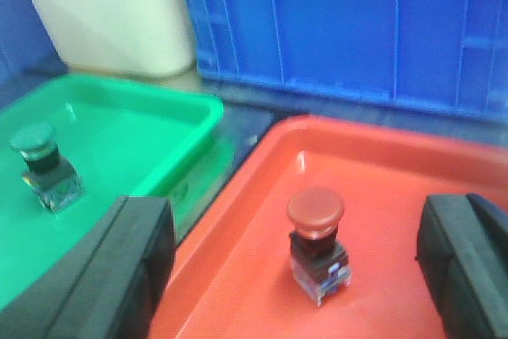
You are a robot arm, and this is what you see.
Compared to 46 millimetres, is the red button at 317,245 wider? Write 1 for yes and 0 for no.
0
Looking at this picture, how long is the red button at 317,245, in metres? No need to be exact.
0.08 metres.
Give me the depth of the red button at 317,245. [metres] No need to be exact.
Close to 0.31 metres.
